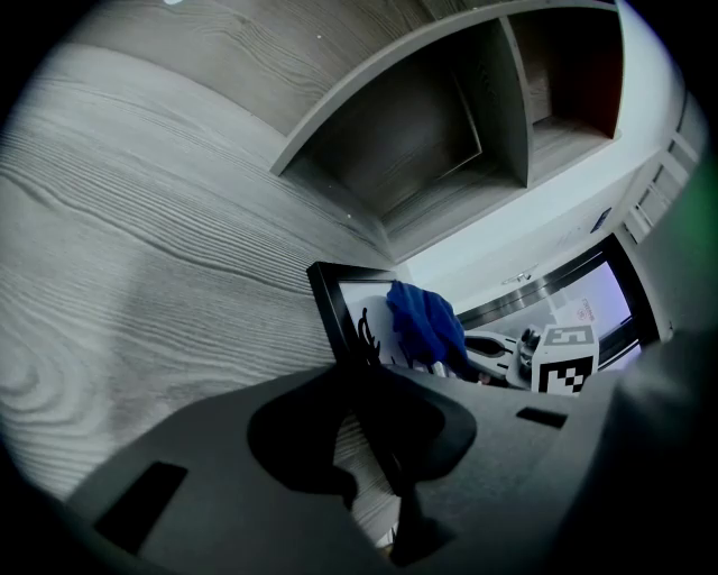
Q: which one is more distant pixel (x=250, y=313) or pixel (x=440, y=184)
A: Pixel (x=440, y=184), it's more distant.
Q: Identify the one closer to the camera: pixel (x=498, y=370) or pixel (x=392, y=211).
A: Going with pixel (x=498, y=370).
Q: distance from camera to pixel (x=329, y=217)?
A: 18.9 centimetres.
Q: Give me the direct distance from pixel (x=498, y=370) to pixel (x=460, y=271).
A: Roughly 69.0 centimetres.
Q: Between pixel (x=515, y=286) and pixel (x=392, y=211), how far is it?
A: My estimate is 155.0 centimetres.
